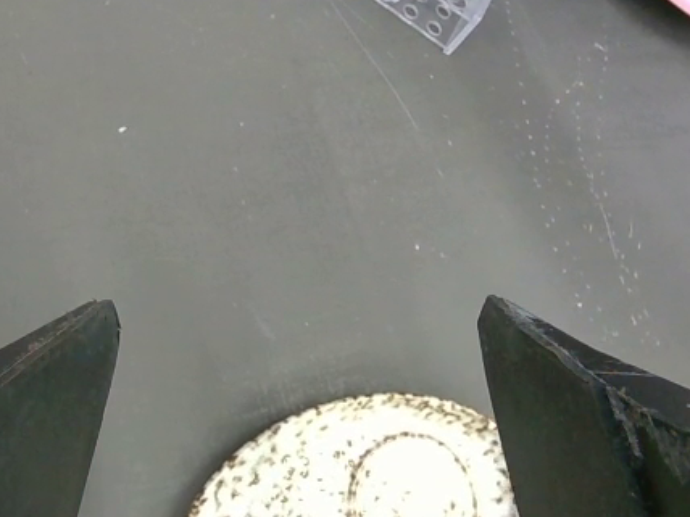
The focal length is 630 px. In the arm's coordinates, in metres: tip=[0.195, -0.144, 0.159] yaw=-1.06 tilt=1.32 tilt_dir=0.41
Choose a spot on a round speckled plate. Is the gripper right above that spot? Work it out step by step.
Round speckled plate: at (368, 508)
Spot straight below the gripper: (182, 411)
Offset right in the image ≈ 0.086 m
Offset up in the image ≈ -0.039 m
Image right, in the arm's axes = (cos(yaw), sin(yaw)) = (cos(-1.06), sin(-1.06)) = (0.489, -0.872)
Image up, in the arm's axes = (-sin(yaw), cos(yaw)) = (0.872, 0.489)
Move = offset right · image right + offset up · image up = 0.086 · (0.489, -0.872) + (-0.039) · (0.872, 0.489) = (0.008, -0.094) m
Target = tip + move = (0.195, -0.144) + (0.008, -0.094) = (0.203, -0.238) m
Distance to move = √(0.008² + (-0.094)²) = 0.094 m
Lined up (within 0.02 m)? 0.094 ≥ 0.02, so no
